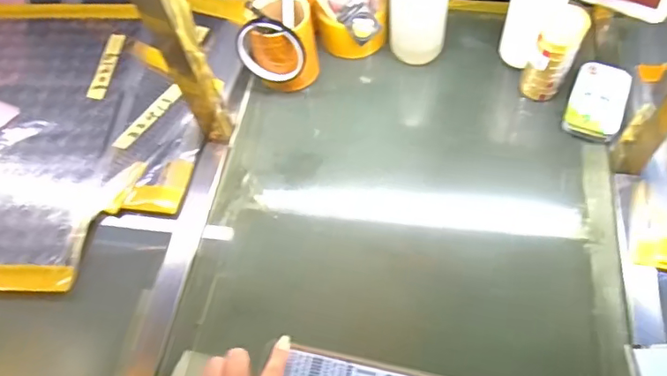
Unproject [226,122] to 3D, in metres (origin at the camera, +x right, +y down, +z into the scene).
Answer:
(-0.131, -0.082, 0.648)

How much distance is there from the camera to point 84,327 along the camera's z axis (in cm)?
59.5

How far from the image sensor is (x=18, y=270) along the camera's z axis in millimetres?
577

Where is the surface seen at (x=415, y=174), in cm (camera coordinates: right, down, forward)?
(10.7, -1.8, 65.2)

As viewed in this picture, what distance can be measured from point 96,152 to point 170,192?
0.381ft

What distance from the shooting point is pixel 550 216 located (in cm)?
58.8

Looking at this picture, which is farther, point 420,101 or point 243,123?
point 420,101

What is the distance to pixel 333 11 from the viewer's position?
696 mm

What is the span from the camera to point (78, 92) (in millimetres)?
699

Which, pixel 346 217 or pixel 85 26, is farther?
pixel 85 26

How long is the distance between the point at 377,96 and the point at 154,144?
314 mm

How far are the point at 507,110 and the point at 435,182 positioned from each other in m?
0.164

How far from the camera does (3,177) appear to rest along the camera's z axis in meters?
0.636

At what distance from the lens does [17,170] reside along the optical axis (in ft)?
2.082

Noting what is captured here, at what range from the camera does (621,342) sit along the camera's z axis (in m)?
0.500

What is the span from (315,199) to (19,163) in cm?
35.5

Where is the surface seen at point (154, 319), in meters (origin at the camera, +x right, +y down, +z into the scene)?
(-0.186, 0.137, 0.557)

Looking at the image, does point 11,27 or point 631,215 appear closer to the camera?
point 631,215

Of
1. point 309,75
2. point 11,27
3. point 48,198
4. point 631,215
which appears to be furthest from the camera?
point 11,27

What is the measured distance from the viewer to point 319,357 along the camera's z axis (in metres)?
0.521

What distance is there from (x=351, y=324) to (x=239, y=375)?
0.482ft

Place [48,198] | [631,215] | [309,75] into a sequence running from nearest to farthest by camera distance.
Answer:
[631,215] < [48,198] < [309,75]

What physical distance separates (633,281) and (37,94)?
29.82 inches
